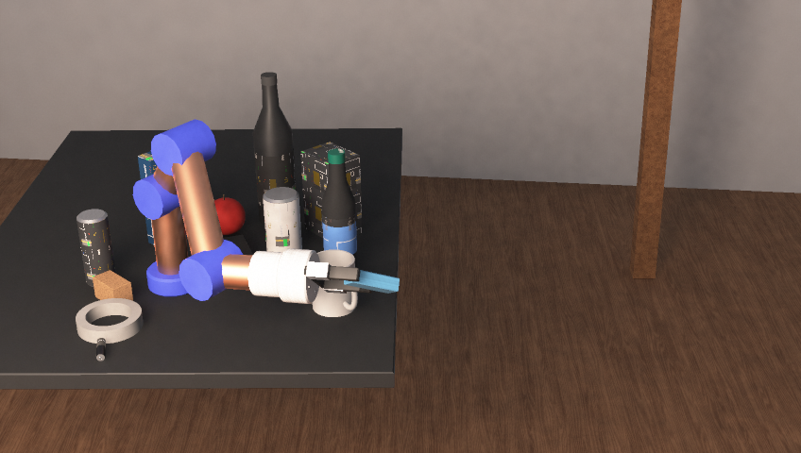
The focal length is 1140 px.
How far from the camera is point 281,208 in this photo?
206.6 centimetres

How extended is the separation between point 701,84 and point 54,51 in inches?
96.70

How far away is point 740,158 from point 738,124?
0.14 metres

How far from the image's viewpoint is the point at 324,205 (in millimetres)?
2004

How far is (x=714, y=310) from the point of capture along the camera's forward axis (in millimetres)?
3498

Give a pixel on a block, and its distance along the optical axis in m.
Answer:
(376, 282), 1.734 m

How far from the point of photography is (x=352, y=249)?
6.700ft

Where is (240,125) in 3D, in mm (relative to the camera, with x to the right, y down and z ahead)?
(-625, -397, 4458)

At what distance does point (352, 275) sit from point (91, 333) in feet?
1.54

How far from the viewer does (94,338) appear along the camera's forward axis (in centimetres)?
186.0

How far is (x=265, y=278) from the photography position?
1748 millimetres

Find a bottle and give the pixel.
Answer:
(339,208)

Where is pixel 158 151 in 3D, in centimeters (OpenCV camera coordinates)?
(-39.6, -12.3, 186.4)

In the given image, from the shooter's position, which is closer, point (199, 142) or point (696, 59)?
point (199, 142)

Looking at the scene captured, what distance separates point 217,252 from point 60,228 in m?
0.60

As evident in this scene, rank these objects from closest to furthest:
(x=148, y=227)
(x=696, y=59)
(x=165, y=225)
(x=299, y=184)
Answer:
(x=165, y=225) < (x=148, y=227) < (x=299, y=184) < (x=696, y=59)

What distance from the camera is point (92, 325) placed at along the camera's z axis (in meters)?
1.87

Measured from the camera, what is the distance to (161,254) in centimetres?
198.2

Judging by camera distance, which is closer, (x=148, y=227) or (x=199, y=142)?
(x=199, y=142)
